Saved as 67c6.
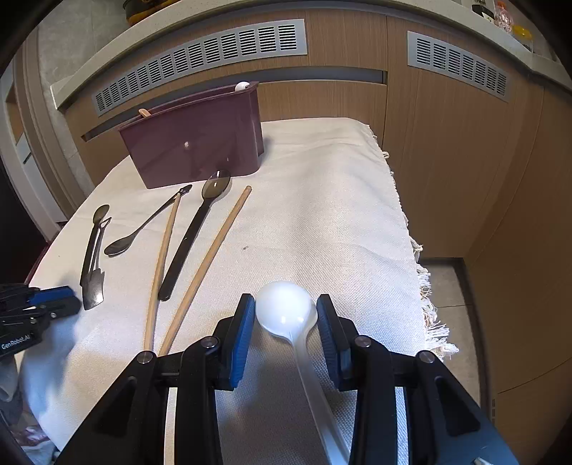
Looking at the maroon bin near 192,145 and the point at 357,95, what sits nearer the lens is the maroon bin near 192,145.
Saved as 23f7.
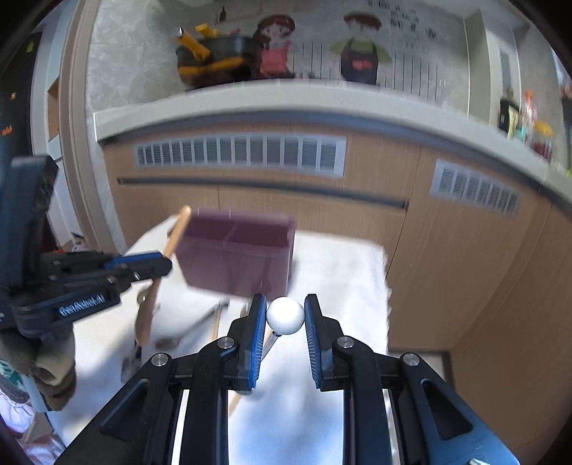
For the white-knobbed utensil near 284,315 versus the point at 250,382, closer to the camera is the point at 250,382.
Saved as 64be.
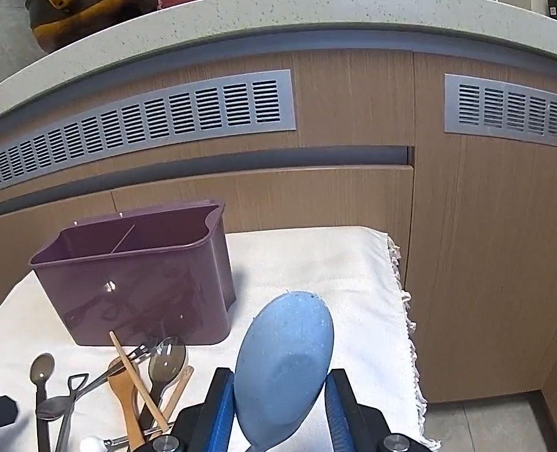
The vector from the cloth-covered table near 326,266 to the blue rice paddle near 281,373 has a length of 284 mm.
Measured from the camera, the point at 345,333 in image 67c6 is 81 mm away.
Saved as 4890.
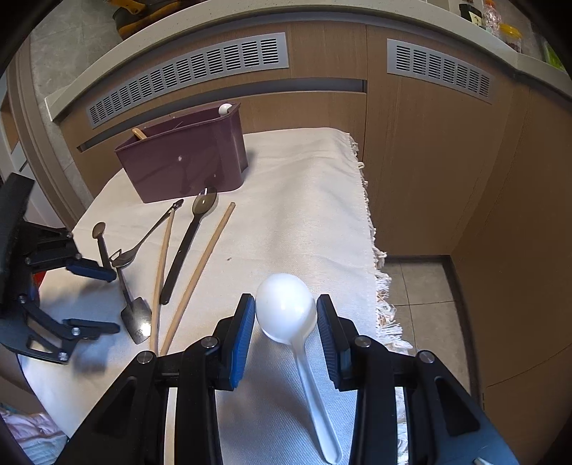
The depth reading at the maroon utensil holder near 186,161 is 250 mm.
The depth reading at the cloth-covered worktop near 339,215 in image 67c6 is 181 mm.
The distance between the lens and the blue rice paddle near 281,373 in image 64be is 99 mm.
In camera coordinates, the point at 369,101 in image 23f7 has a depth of 309 mm.
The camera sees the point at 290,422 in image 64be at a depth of 100 mm.
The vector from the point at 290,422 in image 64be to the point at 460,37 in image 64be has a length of 453 mm.
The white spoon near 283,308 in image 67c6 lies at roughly 119 mm from the camera.
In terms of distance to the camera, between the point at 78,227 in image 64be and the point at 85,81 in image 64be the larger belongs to the point at 85,81 in image 64be.
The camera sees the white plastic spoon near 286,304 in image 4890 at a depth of 126 mm.
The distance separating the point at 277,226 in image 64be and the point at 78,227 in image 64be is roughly 267 mm.
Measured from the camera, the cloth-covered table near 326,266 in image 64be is 378 mm away.
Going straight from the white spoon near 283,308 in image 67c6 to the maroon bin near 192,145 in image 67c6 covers 212 mm.
